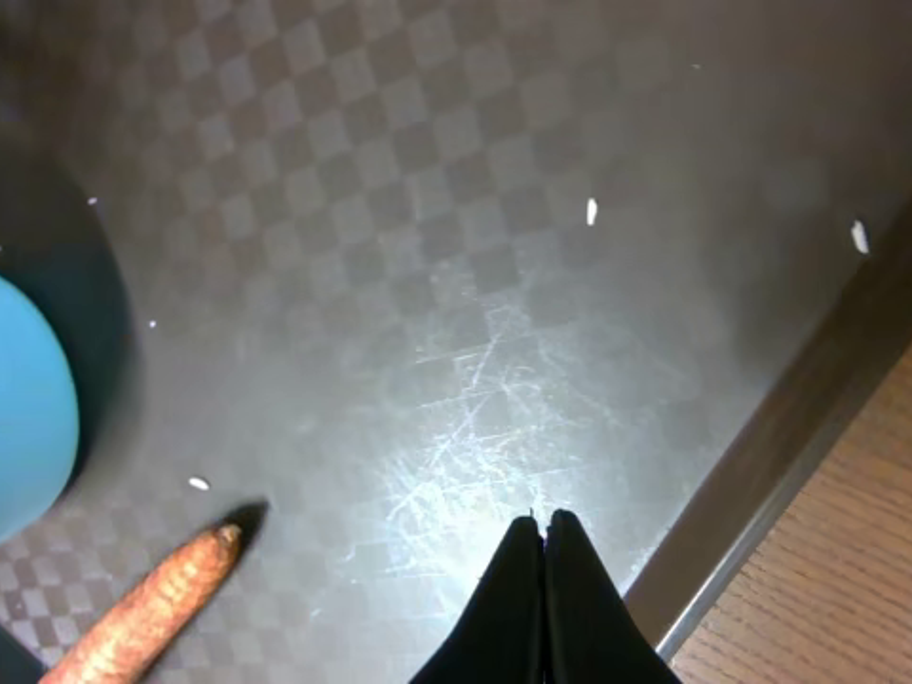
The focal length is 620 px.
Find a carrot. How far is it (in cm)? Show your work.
Position in the image: (109, 658)
Opposite edges: (129, 593), (173, 638)
Size in the image = sqrt((173 - 129)^2 + (638 - 593)^2) = 63 px
Physical size ≈ 2.1 cm
Depth = focal length * physical size / size in the image = 620 * 2.1 / 63 = 20.7 cm
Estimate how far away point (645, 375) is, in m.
0.156
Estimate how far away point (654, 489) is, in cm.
16.0
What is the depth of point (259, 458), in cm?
19.7
